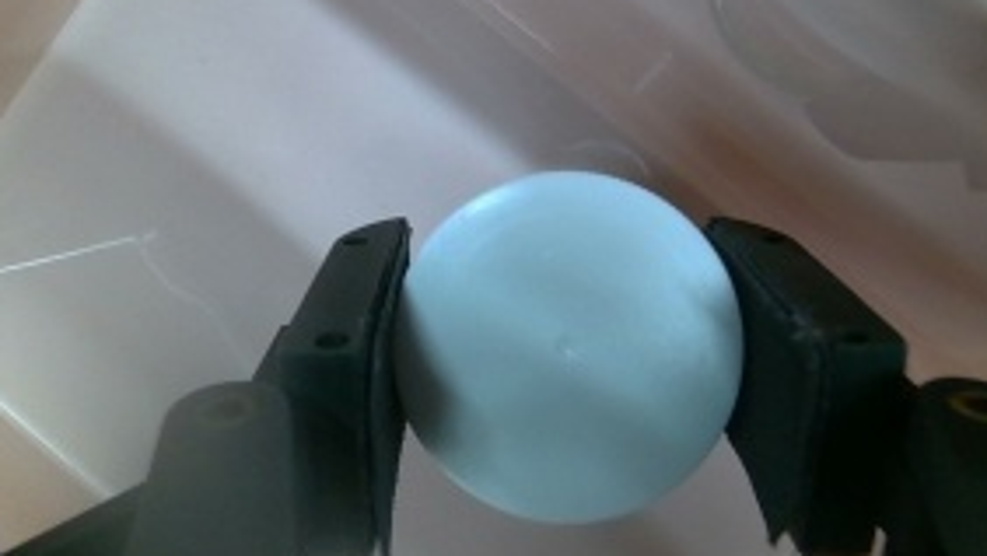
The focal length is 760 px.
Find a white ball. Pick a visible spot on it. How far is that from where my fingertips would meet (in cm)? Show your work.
Where the fingertips would meet: at (548, 277), depth ≈ 11.2 cm
White ball: at (568, 323), depth ≈ 8.5 cm
Forward = object depth - fingertip depth = 8.5 - 11.2 = -2.7 cm
Right of the fingertips ≈ 0.0 cm
Down from the fingertips ≈ 0.4 cm
Distance = √(forward² + right² + down²) = √((-2.7)² + 0.0² + 0.4²) = 2.7 cm
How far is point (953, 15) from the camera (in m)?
0.153
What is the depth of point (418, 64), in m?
0.163
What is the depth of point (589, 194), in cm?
8.9
